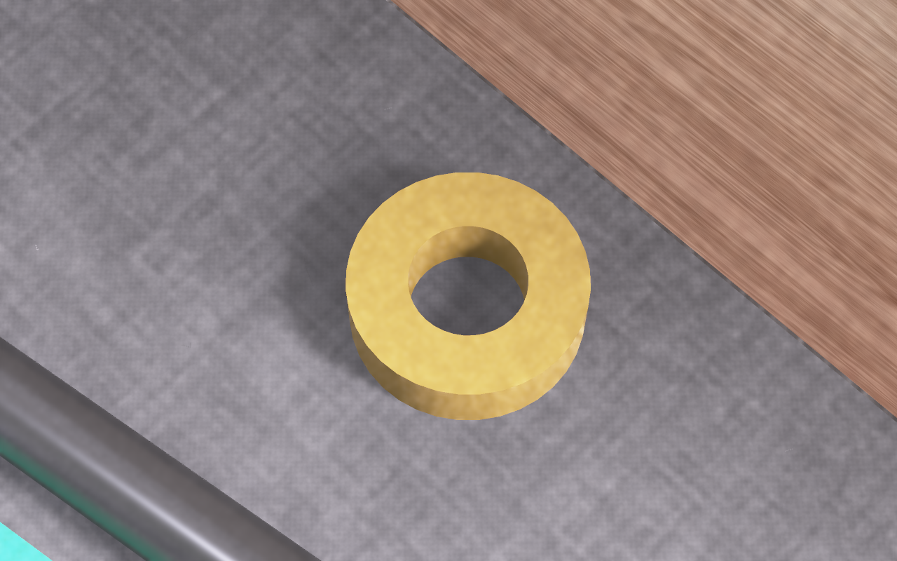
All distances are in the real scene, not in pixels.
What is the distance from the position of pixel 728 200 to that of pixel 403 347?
0.21m

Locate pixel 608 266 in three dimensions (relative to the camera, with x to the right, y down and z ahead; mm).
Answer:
(45, -4, 471)

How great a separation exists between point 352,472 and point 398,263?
0.06 metres

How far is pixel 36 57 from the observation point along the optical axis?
49.9cm

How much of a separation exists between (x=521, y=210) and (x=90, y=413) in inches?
4.95

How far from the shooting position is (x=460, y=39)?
0.68 meters

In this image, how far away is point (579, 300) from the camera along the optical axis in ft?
1.46

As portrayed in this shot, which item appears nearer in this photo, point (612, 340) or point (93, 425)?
point (93, 425)

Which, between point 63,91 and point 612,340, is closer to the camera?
point 612,340

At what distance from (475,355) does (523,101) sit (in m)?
0.26

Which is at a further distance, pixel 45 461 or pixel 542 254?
pixel 542 254

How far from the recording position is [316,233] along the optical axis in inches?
18.68

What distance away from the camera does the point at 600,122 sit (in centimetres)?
63.9

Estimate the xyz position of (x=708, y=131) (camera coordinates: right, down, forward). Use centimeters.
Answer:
(9.0, -5.1, 58.3)

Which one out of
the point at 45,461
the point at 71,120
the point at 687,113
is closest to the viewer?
the point at 45,461

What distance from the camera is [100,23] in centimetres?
50.4

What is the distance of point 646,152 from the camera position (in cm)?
62.8

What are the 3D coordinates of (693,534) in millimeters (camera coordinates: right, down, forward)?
(64, 66, 438)

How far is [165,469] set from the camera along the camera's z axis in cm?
42.0

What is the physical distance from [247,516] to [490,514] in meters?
0.06

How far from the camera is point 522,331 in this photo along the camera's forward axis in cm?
44.1

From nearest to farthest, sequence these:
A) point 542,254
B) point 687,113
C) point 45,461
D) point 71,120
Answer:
1. point 45,461
2. point 542,254
3. point 71,120
4. point 687,113

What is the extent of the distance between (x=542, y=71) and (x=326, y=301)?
0.21m
